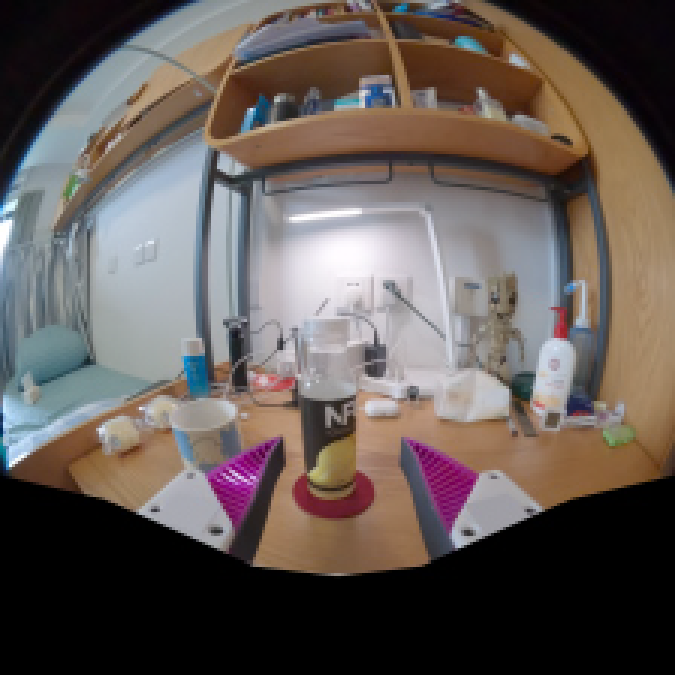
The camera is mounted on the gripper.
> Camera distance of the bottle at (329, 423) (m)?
0.223m
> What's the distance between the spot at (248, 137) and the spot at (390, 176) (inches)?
12.0in
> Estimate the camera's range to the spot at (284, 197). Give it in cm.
64.5cm
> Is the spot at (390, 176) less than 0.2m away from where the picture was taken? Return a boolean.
False
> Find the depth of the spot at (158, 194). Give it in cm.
75.8cm
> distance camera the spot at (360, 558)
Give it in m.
0.161m
